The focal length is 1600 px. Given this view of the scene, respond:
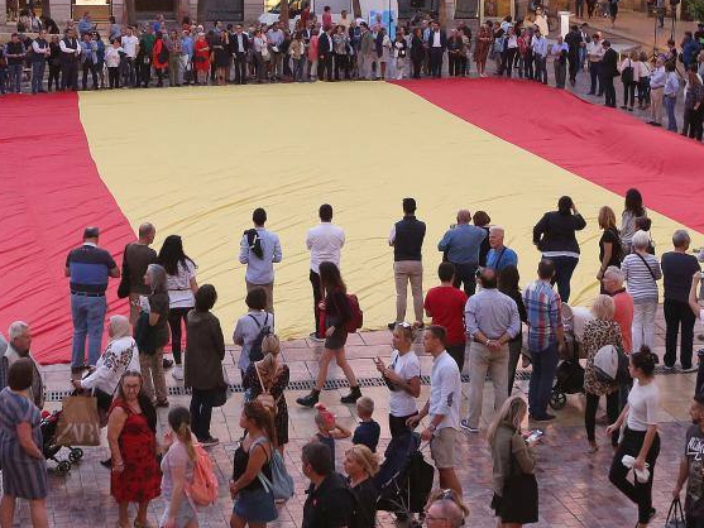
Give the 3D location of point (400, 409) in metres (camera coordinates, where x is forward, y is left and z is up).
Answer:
(12.33, -0.37, -1.12)

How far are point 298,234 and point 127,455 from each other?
371 inches

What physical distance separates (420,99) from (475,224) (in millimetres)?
14330

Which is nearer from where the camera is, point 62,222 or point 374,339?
point 374,339

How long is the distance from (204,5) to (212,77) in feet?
48.6

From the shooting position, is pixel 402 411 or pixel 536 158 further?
pixel 536 158

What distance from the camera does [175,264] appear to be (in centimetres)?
1516

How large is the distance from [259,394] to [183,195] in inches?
418

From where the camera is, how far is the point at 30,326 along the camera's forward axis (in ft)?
56.0

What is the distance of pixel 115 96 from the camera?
31100 mm

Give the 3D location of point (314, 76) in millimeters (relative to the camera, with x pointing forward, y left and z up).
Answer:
(35012, 830, 4107)

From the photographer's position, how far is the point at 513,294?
14.5 metres

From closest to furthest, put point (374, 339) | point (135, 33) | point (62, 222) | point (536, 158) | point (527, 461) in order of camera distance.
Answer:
point (527, 461)
point (374, 339)
point (62, 222)
point (536, 158)
point (135, 33)

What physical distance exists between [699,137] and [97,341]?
1574 centimetres

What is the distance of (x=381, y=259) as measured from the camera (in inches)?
778

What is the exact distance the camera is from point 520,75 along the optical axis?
34661 millimetres

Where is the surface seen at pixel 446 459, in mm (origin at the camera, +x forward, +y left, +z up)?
(12042, -711, -1466)

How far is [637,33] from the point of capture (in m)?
45.3

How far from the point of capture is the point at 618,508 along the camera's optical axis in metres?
12.4

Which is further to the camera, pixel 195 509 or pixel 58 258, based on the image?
pixel 58 258

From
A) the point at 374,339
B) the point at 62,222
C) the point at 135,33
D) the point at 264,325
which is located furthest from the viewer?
the point at 135,33

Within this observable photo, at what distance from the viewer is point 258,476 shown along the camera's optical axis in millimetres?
10811

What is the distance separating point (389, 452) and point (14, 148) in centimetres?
1560
